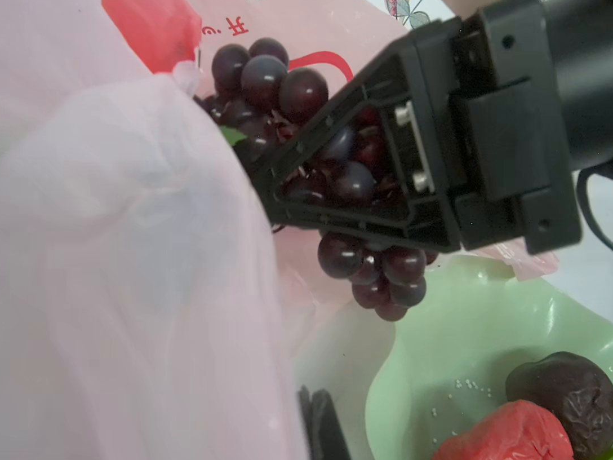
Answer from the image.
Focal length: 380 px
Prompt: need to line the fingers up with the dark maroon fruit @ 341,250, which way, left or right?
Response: right

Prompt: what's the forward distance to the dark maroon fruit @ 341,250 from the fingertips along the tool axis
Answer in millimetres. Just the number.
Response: 62

